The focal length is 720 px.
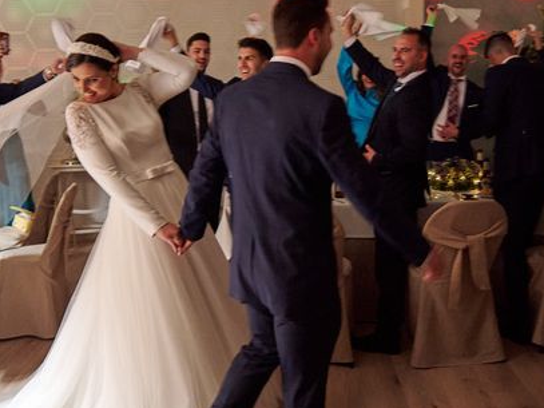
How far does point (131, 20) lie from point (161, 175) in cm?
395

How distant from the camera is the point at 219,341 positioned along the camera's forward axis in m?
2.74

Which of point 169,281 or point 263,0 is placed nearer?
point 169,281

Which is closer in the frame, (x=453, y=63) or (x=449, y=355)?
(x=449, y=355)

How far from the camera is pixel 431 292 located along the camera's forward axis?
343 cm

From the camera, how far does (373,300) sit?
404 centimetres

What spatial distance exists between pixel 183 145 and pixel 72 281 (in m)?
0.97

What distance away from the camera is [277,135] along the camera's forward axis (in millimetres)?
2047

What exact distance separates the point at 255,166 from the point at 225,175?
0.30 m

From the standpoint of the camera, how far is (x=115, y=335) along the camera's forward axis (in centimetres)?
260

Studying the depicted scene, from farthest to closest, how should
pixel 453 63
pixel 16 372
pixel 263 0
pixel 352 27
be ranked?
pixel 263 0 → pixel 453 63 → pixel 352 27 → pixel 16 372

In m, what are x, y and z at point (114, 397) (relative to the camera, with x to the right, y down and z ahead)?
(-0.56, 0.68, 2.58)

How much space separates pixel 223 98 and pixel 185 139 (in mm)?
1874

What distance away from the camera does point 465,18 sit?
457 cm

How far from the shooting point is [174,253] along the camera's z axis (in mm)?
2643

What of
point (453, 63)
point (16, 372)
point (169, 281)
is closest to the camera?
point (169, 281)

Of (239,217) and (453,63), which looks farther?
(453,63)

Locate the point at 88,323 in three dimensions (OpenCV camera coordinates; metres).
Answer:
(-0.68, 0.44, 2.68)

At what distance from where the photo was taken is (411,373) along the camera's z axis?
3.42 m

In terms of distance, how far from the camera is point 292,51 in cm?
212

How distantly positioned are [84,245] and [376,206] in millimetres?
2484

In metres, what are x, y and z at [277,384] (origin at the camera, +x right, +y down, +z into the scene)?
(0.02, 0.74, 3.01)

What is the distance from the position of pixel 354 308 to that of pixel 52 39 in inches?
149
